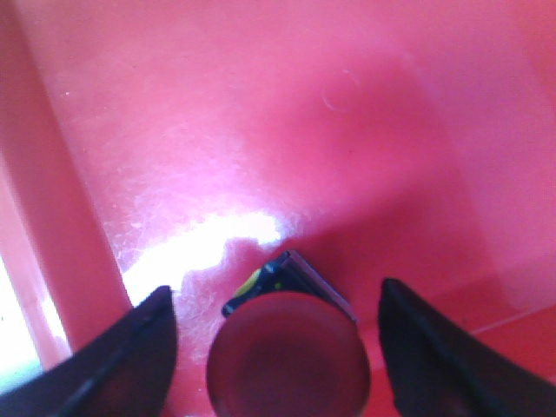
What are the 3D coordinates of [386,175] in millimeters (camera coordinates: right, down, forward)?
(45, -9, 172)

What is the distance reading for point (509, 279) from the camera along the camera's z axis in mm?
169

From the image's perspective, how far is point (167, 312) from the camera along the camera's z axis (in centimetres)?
10.2

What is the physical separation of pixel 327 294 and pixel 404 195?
0.167 feet

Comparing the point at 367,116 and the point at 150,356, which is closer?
the point at 150,356

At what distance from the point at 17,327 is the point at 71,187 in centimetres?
6.2

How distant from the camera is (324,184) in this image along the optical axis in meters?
0.175

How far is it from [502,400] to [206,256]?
129mm

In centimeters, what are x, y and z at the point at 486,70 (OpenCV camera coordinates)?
(8.3, -5.0, 17.0)

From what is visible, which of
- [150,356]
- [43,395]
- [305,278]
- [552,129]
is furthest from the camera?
[552,129]

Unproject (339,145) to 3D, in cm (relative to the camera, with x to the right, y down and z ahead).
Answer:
(2.6, -2.2, 17.4)

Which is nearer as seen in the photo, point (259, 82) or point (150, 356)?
point (150, 356)

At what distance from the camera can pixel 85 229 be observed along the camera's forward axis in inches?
6.70

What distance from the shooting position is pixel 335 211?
0.174m

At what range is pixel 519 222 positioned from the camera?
0.554ft

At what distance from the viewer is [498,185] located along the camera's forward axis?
0.556 ft

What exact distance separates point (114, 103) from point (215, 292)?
89mm

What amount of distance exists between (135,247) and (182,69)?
0.076m

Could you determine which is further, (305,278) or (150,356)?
(305,278)

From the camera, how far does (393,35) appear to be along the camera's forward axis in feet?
0.566

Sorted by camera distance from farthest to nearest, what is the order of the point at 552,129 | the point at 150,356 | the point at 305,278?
the point at 552,129 > the point at 305,278 > the point at 150,356

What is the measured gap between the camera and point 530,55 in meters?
0.169

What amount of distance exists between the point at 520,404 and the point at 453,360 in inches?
0.56
